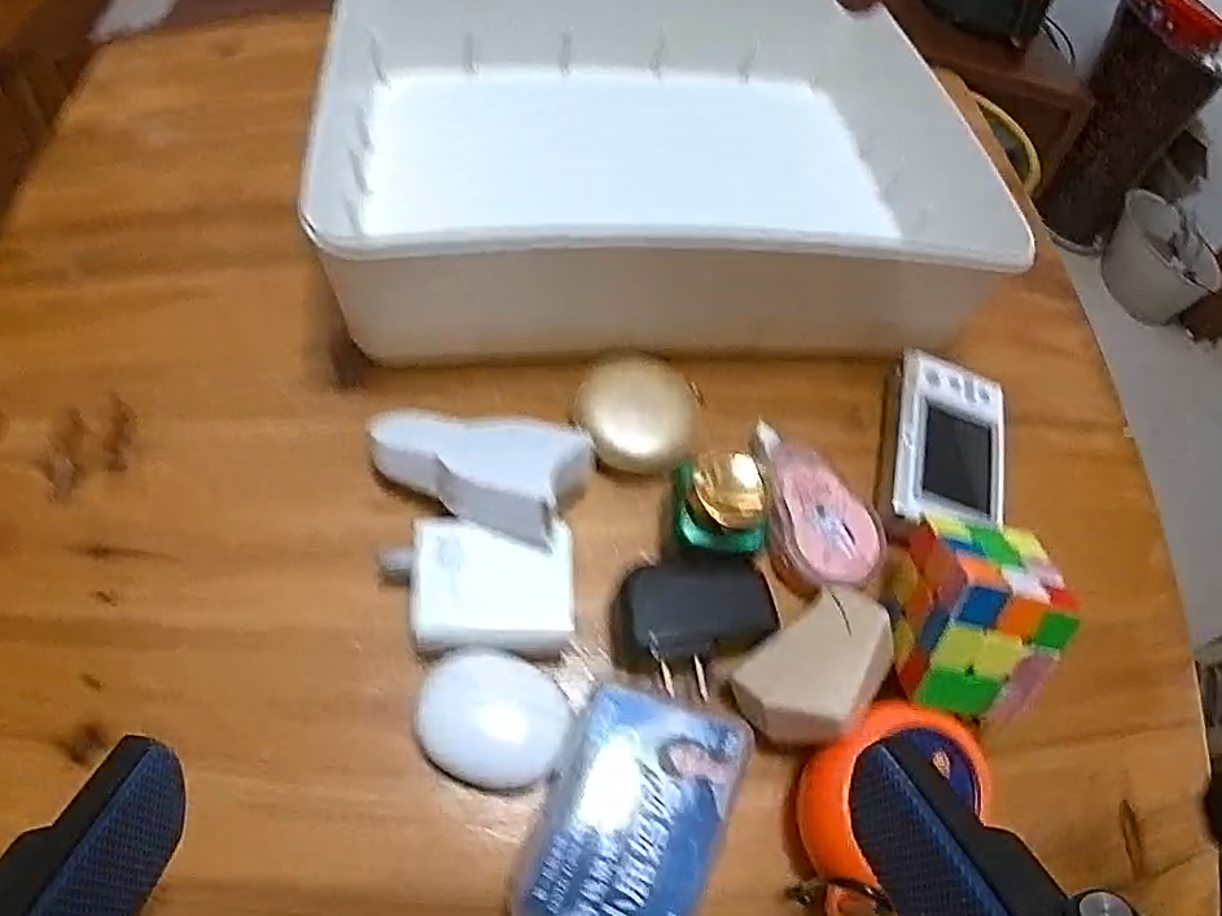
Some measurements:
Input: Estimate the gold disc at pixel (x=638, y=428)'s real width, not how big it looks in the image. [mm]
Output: It's about 50 millimeters across.
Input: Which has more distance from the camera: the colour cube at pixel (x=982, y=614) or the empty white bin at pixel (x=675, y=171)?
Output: It's the empty white bin.
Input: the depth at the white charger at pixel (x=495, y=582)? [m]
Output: Approximately 0.274 meters.
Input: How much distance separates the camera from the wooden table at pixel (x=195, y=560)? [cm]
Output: It's roughly 30.2 centimeters from the lens.
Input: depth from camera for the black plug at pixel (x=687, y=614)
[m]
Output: It's about 0.274 meters away.
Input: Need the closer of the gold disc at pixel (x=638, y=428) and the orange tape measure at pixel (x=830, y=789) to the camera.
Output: Should be the orange tape measure.
